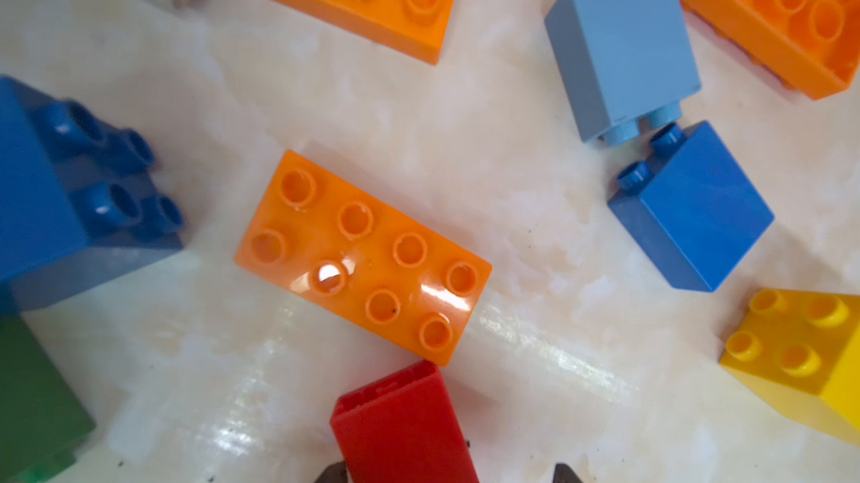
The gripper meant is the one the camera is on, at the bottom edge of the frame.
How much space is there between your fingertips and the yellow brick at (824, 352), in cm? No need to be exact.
11
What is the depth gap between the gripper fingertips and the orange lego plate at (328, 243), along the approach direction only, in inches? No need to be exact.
1
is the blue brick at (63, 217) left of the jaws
Yep.
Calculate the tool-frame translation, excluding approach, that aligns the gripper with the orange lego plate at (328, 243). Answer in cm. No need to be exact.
left: 3; up: 5
